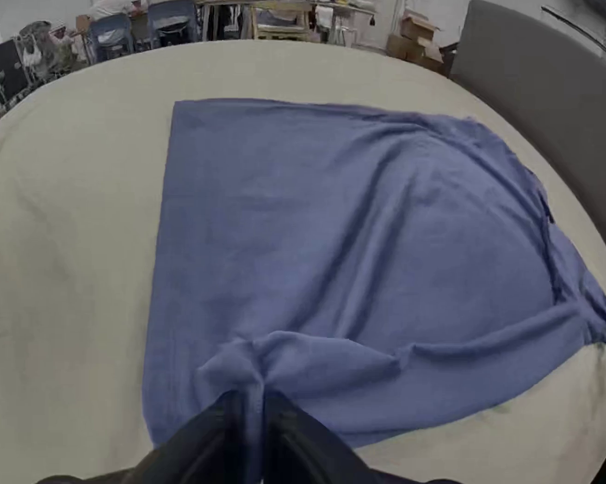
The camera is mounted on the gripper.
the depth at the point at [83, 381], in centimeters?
Looks like 11.3 cm.
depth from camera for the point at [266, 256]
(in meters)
Its depth is about 0.215 m.
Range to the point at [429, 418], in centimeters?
I'd estimate 15.2 cm.
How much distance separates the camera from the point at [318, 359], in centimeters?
Depth: 15.4 cm.
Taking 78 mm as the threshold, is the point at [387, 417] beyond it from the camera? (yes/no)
Yes
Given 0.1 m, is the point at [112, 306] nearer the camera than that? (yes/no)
No
